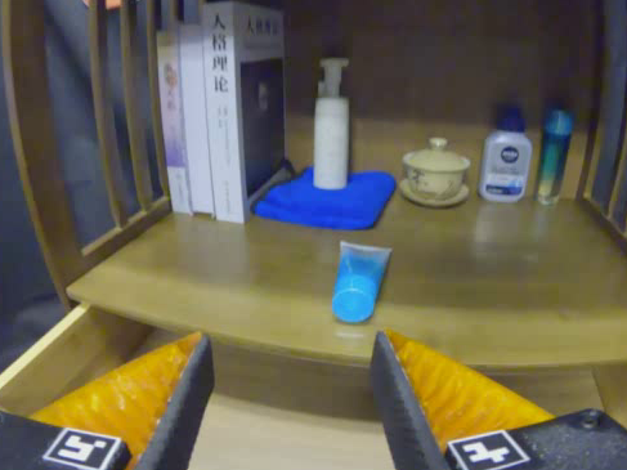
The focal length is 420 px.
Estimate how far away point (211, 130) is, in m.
0.429
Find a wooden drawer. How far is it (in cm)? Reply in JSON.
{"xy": [291, 466], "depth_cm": 24.9}
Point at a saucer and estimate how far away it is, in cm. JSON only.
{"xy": [443, 202], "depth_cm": 47.4}
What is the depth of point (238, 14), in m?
0.388
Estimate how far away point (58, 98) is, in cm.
108.9
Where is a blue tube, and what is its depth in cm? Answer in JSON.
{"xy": [358, 281], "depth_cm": 28.9}
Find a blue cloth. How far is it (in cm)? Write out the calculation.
Pixel: (327, 201)
Edges: (261, 197), (387, 201)
Apparent span = sqrt((387 - 261)^2 + (201 - 197)^2) = 126 px
Actual span ≈ 14.5 cm
Depth = focal length * actual span / apparent span = 420 * 14.5 / 126 = 48.3 cm
